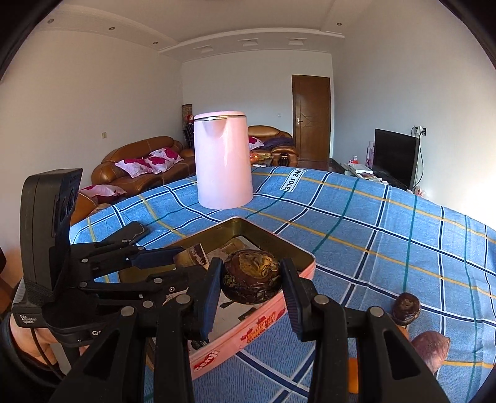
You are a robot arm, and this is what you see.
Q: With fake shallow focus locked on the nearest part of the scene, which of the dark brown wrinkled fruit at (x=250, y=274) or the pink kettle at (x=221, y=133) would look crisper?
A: the dark brown wrinkled fruit
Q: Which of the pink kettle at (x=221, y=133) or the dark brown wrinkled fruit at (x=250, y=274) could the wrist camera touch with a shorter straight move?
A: the dark brown wrinkled fruit
